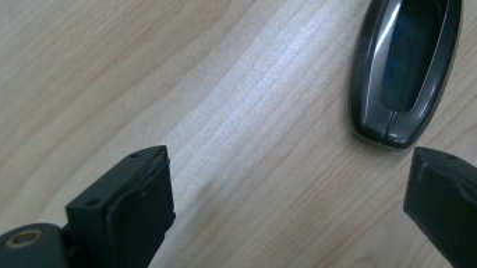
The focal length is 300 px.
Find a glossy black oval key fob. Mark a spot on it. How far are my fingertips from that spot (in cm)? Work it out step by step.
Where the fingertips would meet: pixel (297, 173), depth: about 11.2 cm
Glossy black oval key fob: pixel (406, 42), depth: about 12.8 cm
Forward = object depth - fingertip depth = 12.8 - 11.2 = 1.6 cm
Right of the fingertips: about 4.8 cm
Down from the fingertips: about -5.5 cm
Distance = sqrt(forward^2 + right^2 + down^2) = sqrt(1.6^2 + 4.8^2 + (-5.5)^2) = 7.5 cm
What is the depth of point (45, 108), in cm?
13.3
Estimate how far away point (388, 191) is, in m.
0.14
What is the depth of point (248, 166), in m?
0.13
